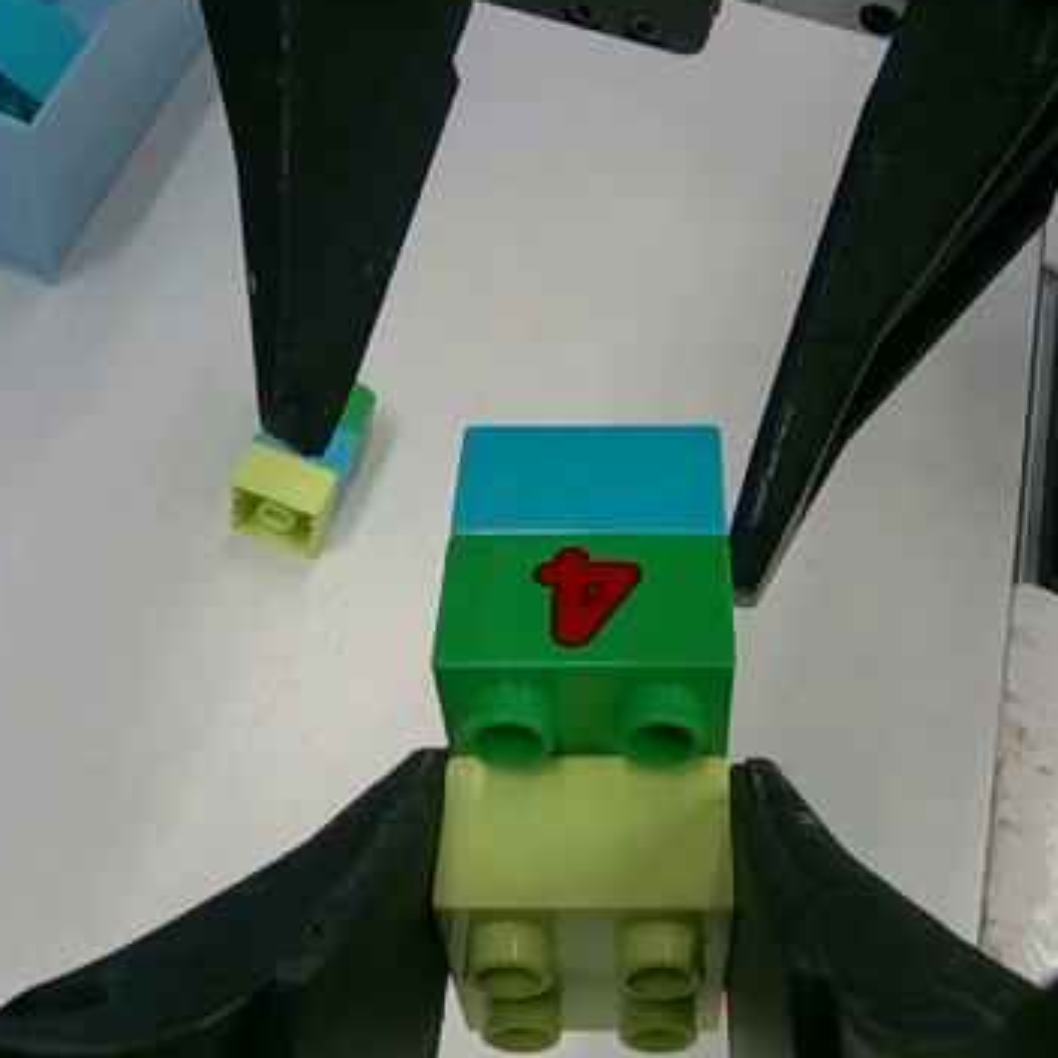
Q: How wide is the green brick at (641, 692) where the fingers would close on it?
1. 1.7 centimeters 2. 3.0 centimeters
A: 2
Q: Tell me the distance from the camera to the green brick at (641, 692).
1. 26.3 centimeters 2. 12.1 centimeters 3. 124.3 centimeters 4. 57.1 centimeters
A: 2
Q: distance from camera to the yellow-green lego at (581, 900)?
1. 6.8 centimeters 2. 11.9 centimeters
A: 2
